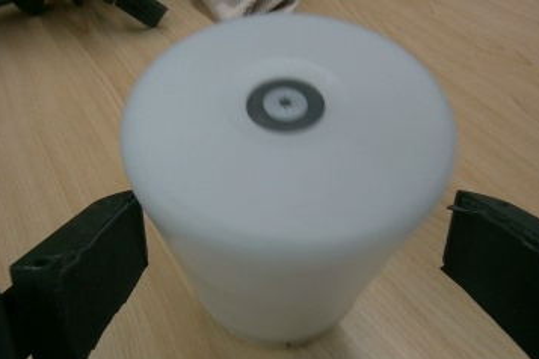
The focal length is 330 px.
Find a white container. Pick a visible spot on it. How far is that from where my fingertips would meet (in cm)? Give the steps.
Where the fingertips would meet: pixel (291, 199), depth ≈ 11.2 cm
White container: pixel (289, 127), depth ≈ 8.0 cm
Forward = object depth − fingertip depth = 8.0 − 11.2 = -3.2 cm
Right of the fingertips ≈ -0.3 cm
Down from the fingertips ≈ -1.9 cm
Total distance = √(forward² + right² + down²) = √((-3.2)² + (-0.3)² + (-1.9)²) = 3.7 cm
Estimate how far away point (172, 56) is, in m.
0.10
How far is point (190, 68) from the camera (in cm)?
9.3
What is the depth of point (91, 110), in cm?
25.2
